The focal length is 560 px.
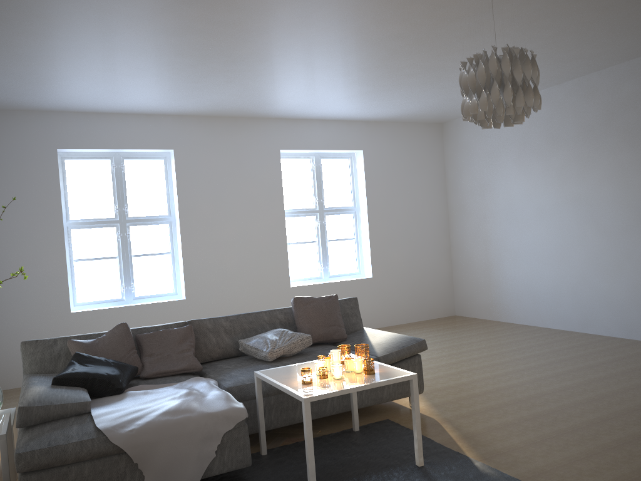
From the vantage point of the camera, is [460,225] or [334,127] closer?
[334,127]

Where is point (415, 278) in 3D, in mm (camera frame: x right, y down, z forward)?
(1330, 408, 7787)

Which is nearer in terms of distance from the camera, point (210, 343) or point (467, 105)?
point (467, 105)

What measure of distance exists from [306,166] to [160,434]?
507cm

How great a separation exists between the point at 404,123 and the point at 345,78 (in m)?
2.56

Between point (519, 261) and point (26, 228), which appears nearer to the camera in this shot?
point (26, 228)

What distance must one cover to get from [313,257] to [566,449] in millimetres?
4640

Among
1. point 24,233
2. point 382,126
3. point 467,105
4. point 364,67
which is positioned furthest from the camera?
point 382,126

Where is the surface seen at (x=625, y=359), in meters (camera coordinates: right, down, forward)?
(2.69, 0.97, 4.89)

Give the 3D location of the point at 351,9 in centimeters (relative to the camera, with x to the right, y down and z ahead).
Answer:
(21, -161, 372)

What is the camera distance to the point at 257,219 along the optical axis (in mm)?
6752

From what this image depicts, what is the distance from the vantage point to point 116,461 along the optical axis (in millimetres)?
2639

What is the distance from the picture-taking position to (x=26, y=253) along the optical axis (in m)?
5.63

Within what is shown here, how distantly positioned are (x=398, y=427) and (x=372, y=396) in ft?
0.95

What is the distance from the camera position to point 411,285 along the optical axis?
776 cm

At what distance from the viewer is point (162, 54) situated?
4.31 meters

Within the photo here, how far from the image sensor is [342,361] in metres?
3.34

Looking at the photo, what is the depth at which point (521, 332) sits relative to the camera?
6483mm

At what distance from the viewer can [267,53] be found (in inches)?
176

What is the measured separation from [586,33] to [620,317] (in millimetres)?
2909

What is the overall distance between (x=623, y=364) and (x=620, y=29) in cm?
279

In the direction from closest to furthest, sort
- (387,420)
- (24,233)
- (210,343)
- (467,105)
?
(467,105) → (387,420) → (210,343) → (24,233)

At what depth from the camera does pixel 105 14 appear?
139 inches
